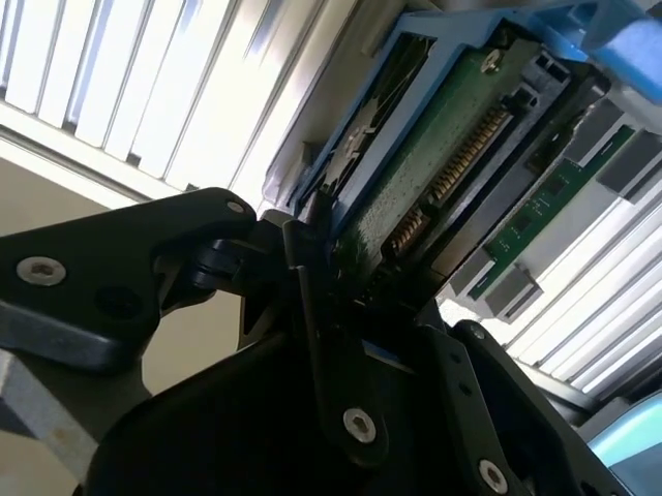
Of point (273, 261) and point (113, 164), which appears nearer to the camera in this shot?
point (273, 261)

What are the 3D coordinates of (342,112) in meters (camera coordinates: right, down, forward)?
(0.008, -0.079, 0.242)

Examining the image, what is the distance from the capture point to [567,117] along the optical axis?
85 millimetres

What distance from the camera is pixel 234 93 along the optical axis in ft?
0.79

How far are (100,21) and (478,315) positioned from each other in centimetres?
31.8

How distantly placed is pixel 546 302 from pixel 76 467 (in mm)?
331

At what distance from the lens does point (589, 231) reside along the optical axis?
0.29m

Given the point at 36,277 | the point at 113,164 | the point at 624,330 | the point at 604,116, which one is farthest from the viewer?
the point at 624,330

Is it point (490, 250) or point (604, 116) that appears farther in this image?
point (490, 250)

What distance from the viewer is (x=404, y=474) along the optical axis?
6.9 cm

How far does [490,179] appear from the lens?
0.09m

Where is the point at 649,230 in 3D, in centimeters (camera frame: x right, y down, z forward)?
(22.5, -1.1, 28.5)

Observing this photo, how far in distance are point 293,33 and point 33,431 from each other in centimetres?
22.1

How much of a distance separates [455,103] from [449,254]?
0.04 meters

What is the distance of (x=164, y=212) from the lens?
0.10m

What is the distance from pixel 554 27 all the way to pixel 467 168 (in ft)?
0.11

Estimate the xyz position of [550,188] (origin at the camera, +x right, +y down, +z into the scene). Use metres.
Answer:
(0.138, -0.036, 0.254)

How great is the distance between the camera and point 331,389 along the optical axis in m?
0.07

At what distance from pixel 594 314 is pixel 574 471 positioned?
0.29 metres

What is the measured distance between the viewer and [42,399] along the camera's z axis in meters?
0.06

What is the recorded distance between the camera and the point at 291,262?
0.10 m

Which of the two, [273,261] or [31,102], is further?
[31,102]

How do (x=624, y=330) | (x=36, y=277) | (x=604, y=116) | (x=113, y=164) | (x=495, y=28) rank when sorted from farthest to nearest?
(x=624, y=330) > (x=113, y=164) > (x=604, y=116) > (x=495, y=28) > (x=36, y=277)
